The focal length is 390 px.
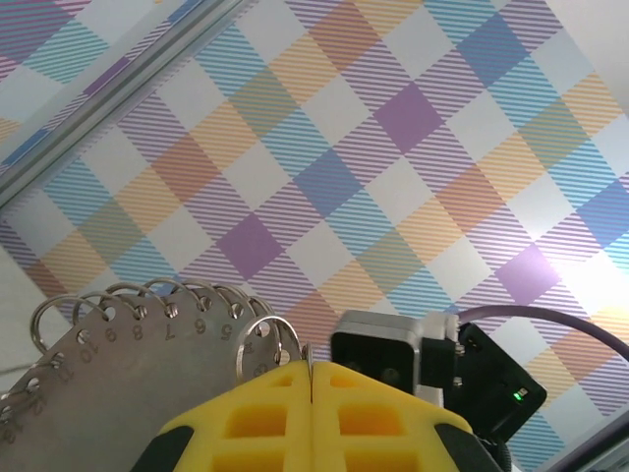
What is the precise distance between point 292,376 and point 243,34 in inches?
26.89

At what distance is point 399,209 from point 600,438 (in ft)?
1.88

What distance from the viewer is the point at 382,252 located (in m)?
0.68

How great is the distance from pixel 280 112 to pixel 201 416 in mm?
642

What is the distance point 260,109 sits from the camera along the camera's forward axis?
659 millimetres

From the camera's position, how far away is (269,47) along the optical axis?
0.65 metres

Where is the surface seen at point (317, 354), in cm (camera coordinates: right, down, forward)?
(1.6, 21.4, 70.4)

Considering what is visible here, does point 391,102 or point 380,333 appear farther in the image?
point 391,102

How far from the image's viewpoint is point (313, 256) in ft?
2.25

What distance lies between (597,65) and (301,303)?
2.115ft

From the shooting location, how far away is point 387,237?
68.0 centimetres

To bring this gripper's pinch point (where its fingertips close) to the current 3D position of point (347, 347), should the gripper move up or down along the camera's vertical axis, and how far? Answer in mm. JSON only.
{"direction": "down", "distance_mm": 20}

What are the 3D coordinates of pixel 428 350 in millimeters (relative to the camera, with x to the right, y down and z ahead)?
(60, 57, 193)

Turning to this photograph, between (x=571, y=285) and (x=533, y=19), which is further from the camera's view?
(x=571, y=285)

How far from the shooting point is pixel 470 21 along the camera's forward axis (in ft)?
2.09

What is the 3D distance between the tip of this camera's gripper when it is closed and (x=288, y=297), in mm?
606

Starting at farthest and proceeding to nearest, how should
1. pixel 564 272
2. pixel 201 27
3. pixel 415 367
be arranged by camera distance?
pixel 564 272, pixel 201 27, pixel 415 367

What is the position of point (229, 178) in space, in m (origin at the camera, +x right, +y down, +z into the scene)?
(-0.138, -0.102, 0.672)

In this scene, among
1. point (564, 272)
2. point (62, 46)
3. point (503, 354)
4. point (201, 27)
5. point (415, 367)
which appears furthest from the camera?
point (564, 272)

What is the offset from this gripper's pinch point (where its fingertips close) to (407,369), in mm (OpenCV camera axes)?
(47, 28, 93)

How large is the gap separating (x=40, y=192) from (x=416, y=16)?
2.344 feet

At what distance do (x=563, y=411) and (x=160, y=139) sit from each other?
2.902 ft

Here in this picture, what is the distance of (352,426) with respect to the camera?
0.07m

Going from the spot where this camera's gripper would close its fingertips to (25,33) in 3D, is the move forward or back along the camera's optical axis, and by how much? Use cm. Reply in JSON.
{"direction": "forward", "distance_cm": 34.9}

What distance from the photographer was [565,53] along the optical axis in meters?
0.64

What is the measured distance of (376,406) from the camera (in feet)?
0.23

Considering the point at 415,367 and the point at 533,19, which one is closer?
the point at 415,367
